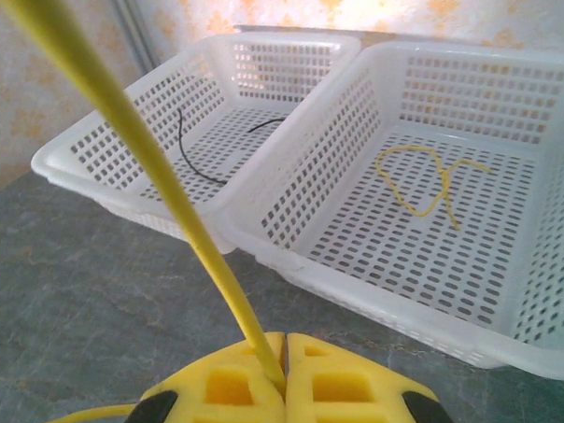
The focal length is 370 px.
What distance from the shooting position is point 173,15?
657mm

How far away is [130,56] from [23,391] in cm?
63.5

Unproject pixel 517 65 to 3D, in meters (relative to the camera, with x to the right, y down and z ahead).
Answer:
(0.253, -0.156, 0.384)

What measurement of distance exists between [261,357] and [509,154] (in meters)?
0.45

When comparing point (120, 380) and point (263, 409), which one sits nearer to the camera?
point (263, 409)

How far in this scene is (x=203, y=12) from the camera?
0.61 meters

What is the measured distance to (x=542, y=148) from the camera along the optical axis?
0.40 metres

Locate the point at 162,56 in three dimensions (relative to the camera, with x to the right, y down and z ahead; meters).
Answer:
(-0.247, -0.318, 0.752)

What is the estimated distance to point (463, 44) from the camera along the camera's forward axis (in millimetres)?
413

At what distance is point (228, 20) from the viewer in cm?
59.3

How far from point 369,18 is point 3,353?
0.55 metres

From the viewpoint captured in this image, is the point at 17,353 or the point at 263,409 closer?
the point at 263,409

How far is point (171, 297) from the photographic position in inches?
14.42

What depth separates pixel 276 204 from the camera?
1.122ft

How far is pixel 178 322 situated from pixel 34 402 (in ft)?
0.44

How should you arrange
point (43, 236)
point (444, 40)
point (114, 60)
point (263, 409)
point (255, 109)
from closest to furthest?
1. point (263, 409)
2. point (444, 40)
3. point (43, 236)
4. point (255, 109)
5. point (114, 60)

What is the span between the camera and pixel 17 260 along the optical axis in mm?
442

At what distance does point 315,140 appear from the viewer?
37.5cm

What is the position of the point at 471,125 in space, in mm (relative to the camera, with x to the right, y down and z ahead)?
(231, -105, 439)

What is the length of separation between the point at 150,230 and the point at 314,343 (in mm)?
392

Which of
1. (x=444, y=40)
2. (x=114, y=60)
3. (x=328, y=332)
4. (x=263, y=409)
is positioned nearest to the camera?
(x=263, y=409)

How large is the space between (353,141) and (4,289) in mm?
434
